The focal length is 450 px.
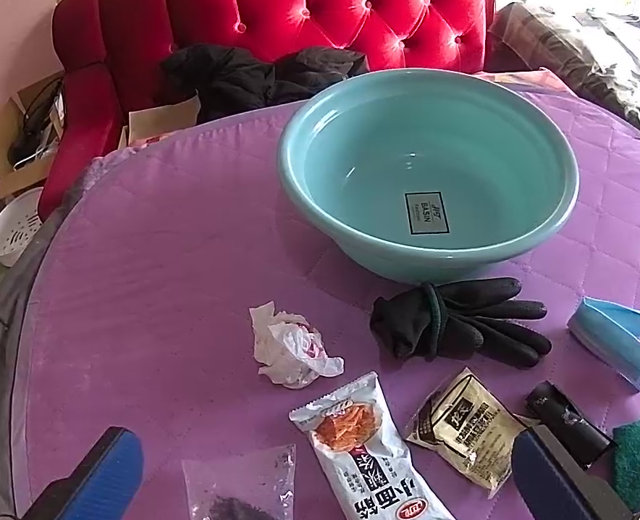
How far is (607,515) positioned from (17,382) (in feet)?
1.553

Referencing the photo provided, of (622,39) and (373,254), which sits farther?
(622,39)

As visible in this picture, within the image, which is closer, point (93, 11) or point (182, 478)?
point (182, 478)

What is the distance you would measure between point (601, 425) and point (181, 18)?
1243 millimetres

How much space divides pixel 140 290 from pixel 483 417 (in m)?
0.337

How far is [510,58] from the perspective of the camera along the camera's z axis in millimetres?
1309

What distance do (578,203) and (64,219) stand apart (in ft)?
2.003

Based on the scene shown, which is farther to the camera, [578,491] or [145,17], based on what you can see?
[145,17]

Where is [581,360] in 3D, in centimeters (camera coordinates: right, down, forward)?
(22.7, 8.2, 33.1)

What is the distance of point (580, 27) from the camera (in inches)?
44.77

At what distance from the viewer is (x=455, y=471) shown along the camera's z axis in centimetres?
29.7

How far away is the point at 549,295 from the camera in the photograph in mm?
376

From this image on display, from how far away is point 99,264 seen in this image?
44.6cm

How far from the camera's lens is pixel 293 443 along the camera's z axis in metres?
0.321

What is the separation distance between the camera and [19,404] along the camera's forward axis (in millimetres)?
346

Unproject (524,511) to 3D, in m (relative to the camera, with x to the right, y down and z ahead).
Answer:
(0.154, 0.184, 0.267)

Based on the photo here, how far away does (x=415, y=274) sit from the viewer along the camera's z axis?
356 mm

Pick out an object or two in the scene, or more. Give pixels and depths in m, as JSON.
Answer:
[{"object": "tan packet", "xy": [465, 433], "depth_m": 0.301}, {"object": "white snack pack", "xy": [375, 487], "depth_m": 0.278}, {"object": "worktop", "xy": [158, 266], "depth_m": 0.439}]
